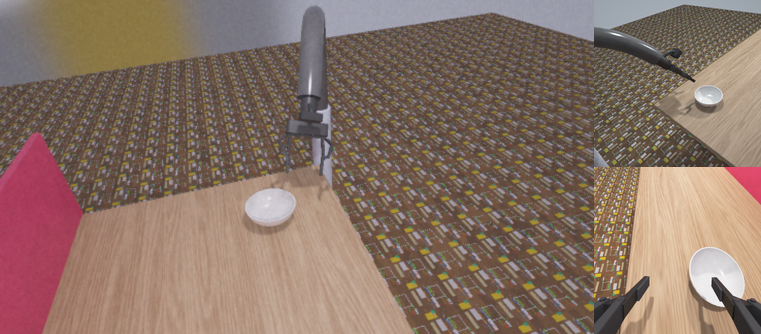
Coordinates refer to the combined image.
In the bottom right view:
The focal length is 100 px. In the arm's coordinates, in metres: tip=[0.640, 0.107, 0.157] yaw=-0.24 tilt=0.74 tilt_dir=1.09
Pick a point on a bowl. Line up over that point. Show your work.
Bowl: pixel (717, 267)
Going straight down, the gripper lands at: (671, 293)
Offset right in the image ≈ 0.135 m
Offset up in the image ≈ 0.076 m
Image right, in the arm's axes = (cos(yaw), sin(yaw)) = (cos(-0.24), sin(-0.24)) = (0.971, -0.238)
Image up, in the arm's axes = (-sin(yaw), cos(yaw)) = (0.238, 0.971)
Move = offset right × image right + offset up × image up = 0.135 × (0.971, -0.238) + 0.076 × (0.238, 0.971) = (0.149, 0.042) m
New position = tip + move = (0.640, 0.107) + (0.149, 0.042) = (0.789, 0.149) m
Distance to move = √(0.149² + 0.042²) = 0.155 m
Lined up to begin with (within 0.02 m)? 0.155 ≥ 0.02, so no
